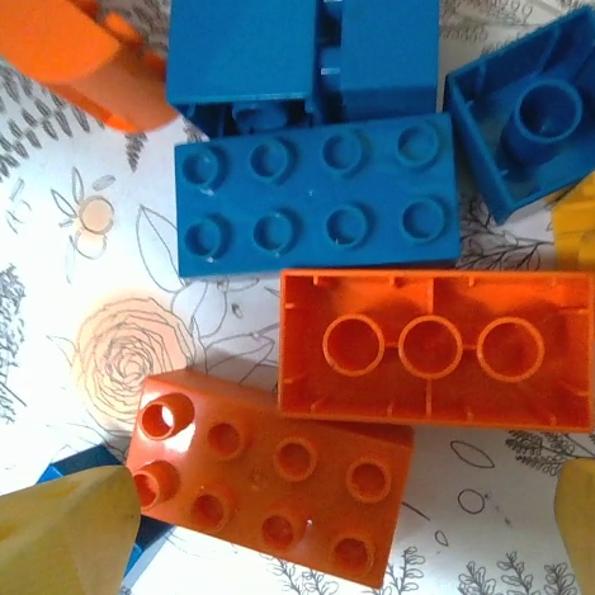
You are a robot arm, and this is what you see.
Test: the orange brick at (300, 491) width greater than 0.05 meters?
No.
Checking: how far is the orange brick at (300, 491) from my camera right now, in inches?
4.2 inches.
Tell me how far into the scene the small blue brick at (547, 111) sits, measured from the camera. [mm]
106 millimeters.
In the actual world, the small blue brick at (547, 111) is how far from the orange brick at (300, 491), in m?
0.098 meters.
